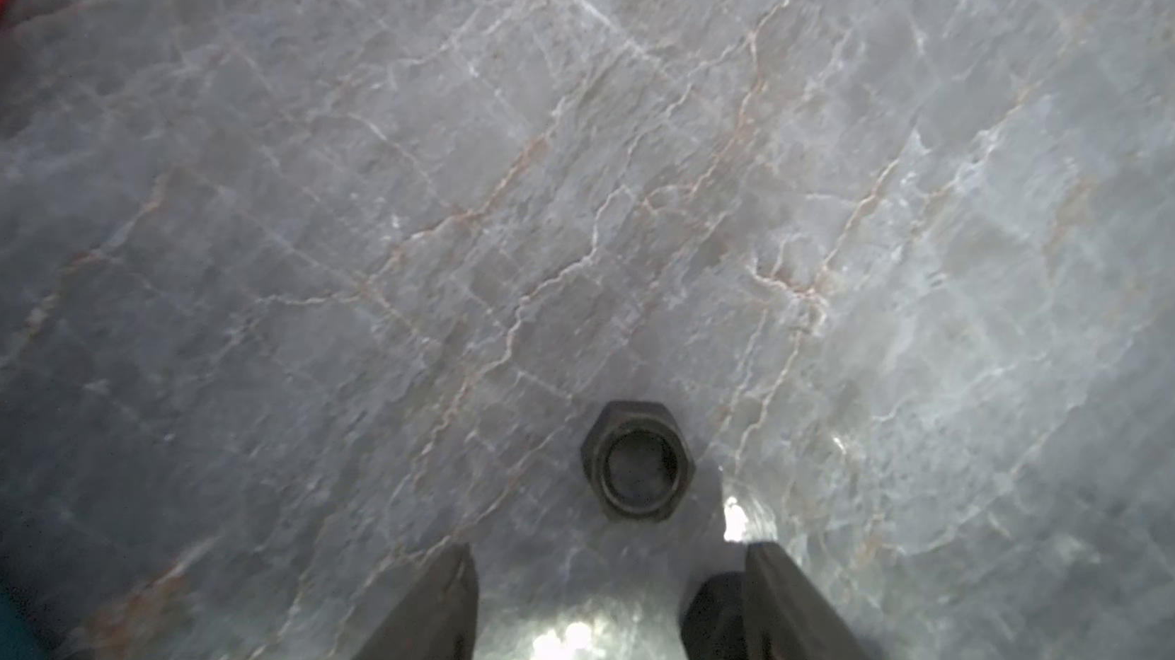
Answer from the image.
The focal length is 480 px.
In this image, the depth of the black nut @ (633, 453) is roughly 11cm.
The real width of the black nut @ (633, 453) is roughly 2cm.
